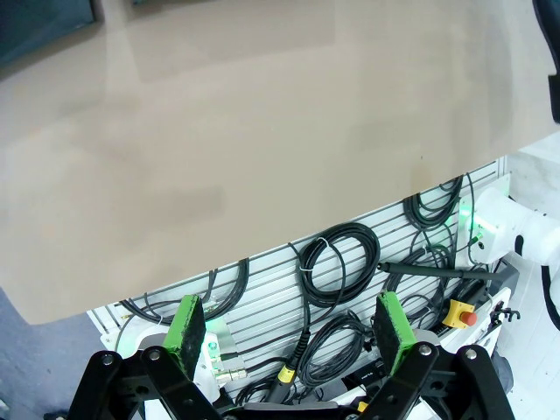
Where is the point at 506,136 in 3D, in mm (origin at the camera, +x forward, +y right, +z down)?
(488, 428, -168)

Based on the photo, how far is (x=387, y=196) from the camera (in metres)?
0.423

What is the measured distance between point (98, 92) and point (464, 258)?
34.55 inches

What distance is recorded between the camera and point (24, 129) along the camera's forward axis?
0.233 m

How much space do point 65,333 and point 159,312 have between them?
1063 millimetres

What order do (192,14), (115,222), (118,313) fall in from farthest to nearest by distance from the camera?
(118,313), (115,222), (192,14)

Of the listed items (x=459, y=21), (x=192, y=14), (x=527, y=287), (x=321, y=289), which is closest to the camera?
(x=192, y=14)

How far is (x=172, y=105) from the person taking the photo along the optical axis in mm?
287

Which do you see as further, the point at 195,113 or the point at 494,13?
the point at 494,13

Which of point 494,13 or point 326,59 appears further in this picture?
point 494,13

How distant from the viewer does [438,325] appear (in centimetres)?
83.6

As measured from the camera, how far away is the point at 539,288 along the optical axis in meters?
1.316

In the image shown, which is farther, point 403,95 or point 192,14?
point 403,95

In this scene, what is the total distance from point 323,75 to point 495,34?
0.381 metres

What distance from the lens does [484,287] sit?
2.813 ft

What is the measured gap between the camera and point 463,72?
0.399 meters

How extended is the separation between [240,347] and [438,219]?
1.698 ft

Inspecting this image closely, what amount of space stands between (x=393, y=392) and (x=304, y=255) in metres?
0.500

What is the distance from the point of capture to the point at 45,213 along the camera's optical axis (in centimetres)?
27.1

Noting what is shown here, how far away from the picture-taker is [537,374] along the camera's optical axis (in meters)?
1.404

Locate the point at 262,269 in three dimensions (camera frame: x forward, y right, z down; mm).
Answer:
(563, -40, 82)

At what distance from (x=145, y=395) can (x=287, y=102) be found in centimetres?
30.9

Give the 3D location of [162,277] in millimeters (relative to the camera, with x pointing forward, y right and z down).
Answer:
(350, -146, 64)
